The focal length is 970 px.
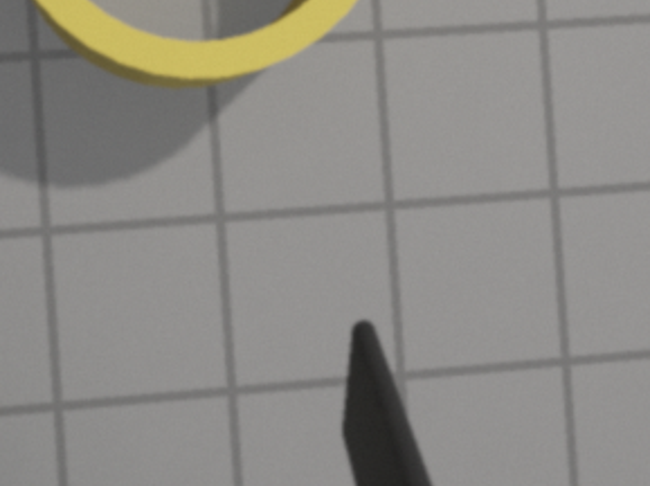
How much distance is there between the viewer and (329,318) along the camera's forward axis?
0.905 ft

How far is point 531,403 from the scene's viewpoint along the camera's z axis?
11.51 inches

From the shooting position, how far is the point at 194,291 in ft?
0.873

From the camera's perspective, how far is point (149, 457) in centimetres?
26.8

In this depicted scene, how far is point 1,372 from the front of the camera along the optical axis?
0.840 ft
